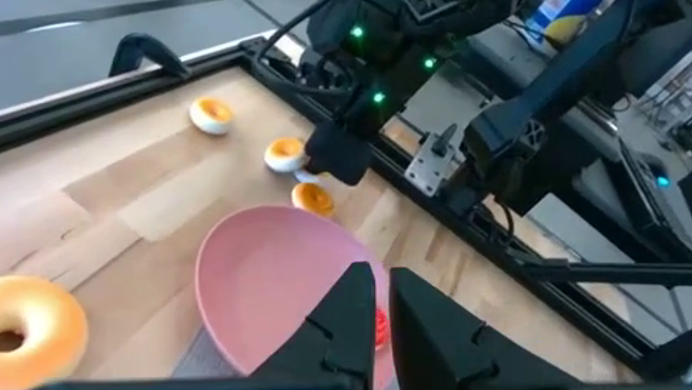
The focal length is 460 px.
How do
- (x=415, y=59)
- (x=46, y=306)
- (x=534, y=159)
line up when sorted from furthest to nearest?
(x=534, y=159), (x=415, y=59), (x=46, y=306)

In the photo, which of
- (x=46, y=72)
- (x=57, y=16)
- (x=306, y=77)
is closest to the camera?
(x=306, y=77)

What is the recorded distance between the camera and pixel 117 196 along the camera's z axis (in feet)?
1.306

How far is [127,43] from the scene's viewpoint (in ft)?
1.717

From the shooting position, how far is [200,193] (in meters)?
0.450

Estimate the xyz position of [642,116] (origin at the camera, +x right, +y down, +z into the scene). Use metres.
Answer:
(2.651, -0.700, 4.112)

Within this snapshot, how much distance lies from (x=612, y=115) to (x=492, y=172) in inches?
23.96

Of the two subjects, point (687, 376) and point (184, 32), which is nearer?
point (687, 376)

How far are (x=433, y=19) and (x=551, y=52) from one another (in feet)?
2.750

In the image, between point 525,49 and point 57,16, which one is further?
point 57,16

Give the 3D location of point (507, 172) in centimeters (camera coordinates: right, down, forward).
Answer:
(20.1, -2.8, 57.7)

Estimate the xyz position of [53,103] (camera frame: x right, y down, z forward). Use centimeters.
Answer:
(-26.3, -8.2, 41.2)

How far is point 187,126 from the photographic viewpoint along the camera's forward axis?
507 mm

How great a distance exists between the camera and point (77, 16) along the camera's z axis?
6.543 ft

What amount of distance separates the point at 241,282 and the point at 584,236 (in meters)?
0.765

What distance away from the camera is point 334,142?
451 millimetres

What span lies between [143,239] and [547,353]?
0.480 meters

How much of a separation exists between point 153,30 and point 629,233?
216.8 cm

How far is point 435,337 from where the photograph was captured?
0.071m

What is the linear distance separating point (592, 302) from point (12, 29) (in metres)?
2.086

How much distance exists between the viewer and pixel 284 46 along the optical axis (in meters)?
0.762

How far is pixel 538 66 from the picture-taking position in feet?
3.205

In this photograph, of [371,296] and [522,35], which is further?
[522,35]
